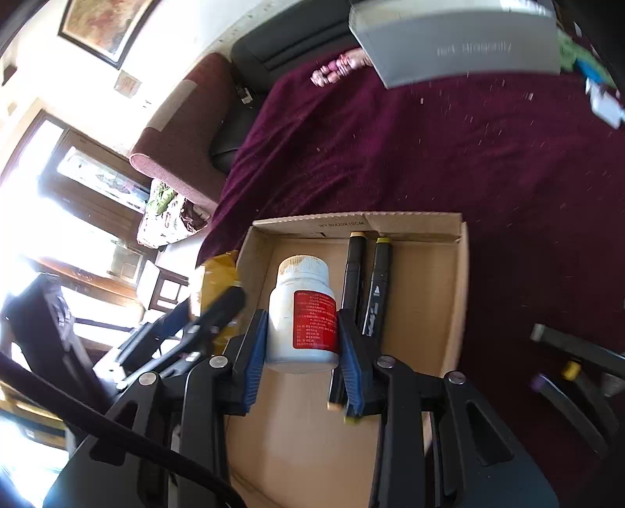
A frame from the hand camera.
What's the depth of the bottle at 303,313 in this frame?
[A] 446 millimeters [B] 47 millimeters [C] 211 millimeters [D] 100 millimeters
D
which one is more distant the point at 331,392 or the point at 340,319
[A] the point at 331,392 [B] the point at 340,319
A
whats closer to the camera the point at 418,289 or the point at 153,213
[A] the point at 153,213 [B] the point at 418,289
B
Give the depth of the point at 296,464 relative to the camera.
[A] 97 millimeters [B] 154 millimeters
B
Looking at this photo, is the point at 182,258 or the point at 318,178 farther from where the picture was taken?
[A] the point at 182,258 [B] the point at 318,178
A
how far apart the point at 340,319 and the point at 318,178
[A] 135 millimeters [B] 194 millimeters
B
